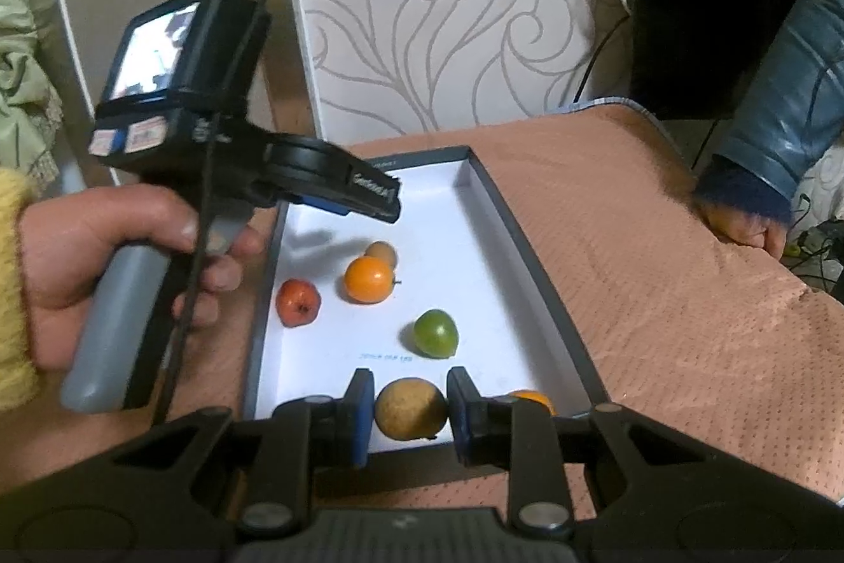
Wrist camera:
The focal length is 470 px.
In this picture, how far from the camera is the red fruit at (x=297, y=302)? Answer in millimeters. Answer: 304 millimeters
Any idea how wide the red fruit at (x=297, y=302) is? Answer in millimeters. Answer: 31 millimeters
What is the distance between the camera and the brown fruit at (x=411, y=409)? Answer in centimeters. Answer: 12.7 centimeters
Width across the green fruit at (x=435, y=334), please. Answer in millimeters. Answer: 28 millimeters
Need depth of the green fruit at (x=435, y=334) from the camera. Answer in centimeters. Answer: 27.3 centimeters
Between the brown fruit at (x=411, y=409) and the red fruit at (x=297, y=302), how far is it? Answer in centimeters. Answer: 19.1 centimeters
